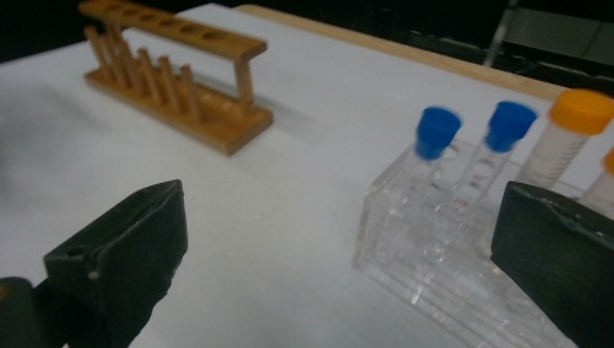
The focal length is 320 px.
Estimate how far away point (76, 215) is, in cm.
23.9
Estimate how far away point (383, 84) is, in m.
0.389
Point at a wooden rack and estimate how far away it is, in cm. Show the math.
Location: (220, 118)
Edges: (159, 117), (188, 20)
Apparent size = √((188 − 159)² + (117 − 20)²) = 101 px
Real size ≈ 9.8 cm
Distance = focal length × real size / apparent size = 320 × 9.8 / 101 = 31.0 cm
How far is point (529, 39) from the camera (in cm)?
141.8
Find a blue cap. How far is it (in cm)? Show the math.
Location: (440, 122)
Edges: (423, 156), (446, 110)
Apparent size = √((446 − 423)² + (156 − 110)²) = 51 px
Real size ≈ 2.1 cm
Distance = focal length × real size / apparent size = 320 × 2.1 / 51 = 13.2 cm
